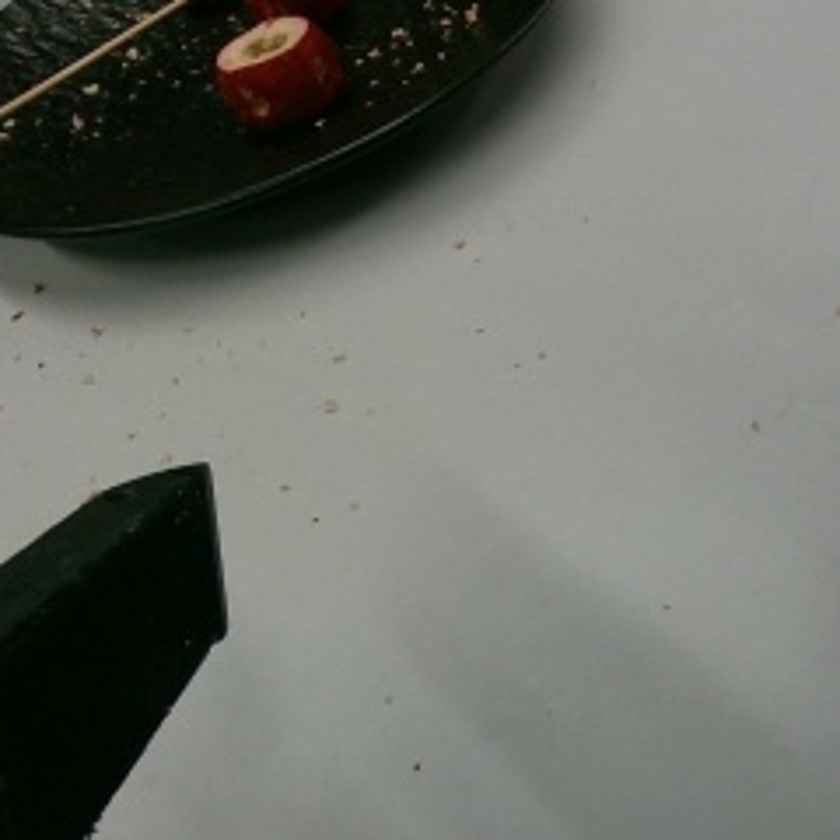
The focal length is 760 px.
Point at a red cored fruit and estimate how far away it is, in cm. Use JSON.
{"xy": [281, 75], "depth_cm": 18.9}
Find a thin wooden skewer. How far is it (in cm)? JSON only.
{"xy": [110, 43], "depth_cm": 24.8}
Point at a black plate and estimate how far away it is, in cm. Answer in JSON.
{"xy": [127, 155], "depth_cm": 21.0}
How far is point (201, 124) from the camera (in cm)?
21.4
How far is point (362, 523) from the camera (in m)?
0.138
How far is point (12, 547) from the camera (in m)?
0.152
